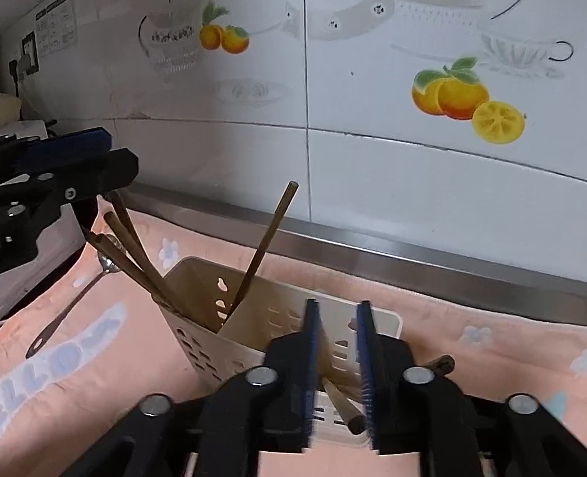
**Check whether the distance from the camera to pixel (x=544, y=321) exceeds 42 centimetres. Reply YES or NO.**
NO

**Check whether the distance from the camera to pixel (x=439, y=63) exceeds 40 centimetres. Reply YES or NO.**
NO

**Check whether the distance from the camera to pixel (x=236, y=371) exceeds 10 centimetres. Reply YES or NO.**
YES

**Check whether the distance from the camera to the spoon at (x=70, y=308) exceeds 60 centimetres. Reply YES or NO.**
NO

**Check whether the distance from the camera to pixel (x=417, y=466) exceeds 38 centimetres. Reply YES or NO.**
NO

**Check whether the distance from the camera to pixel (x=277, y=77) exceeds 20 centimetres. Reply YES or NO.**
YES

